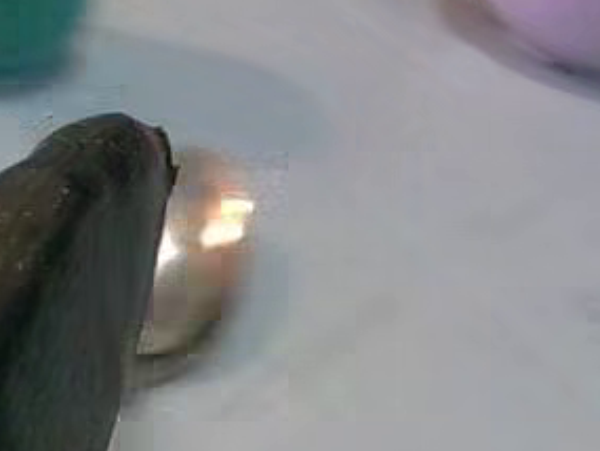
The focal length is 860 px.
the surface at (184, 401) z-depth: 19.7 cm.
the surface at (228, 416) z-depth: 19.7 cm.
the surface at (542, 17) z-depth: 40.4 cm.
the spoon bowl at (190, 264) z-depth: 20.5 cm.
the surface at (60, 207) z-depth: 7.3 cm.
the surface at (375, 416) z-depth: 20.8 cm.
